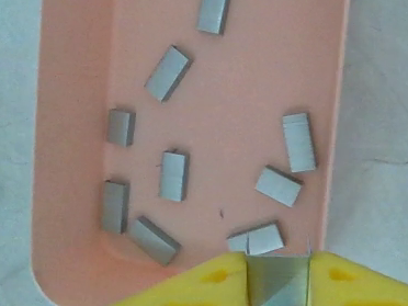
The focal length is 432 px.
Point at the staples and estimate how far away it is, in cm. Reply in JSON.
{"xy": [173, 174], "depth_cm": 21.7}
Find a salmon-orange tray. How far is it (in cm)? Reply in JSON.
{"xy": [56, 69], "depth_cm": 19.3}
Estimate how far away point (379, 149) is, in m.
0.20
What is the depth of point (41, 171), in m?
0.19
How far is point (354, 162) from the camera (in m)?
0.20
